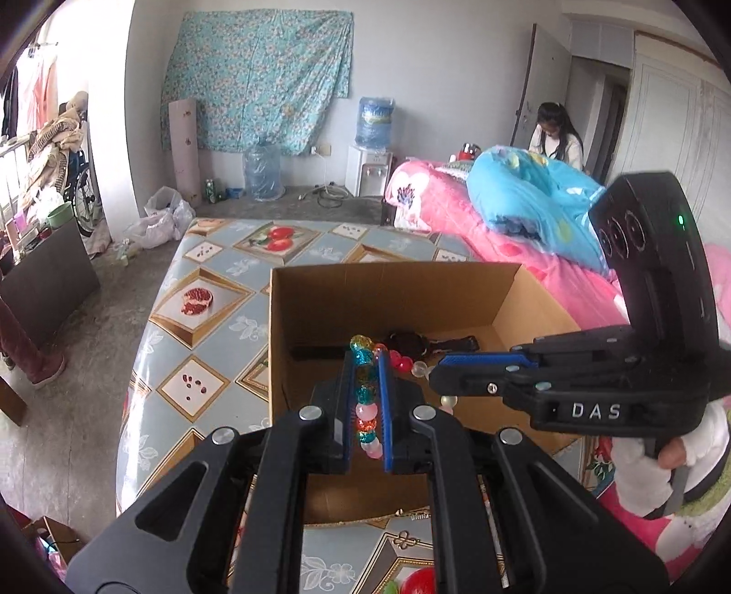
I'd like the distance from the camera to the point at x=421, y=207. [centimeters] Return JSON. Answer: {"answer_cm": 76.9}
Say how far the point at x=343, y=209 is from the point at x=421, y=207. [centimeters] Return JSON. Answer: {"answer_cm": 116.3}
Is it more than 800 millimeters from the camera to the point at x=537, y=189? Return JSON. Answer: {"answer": false}
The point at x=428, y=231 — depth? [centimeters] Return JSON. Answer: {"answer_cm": 60.0}
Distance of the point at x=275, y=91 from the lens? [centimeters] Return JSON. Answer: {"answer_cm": 150.5}
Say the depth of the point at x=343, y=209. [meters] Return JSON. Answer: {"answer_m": 1.841}
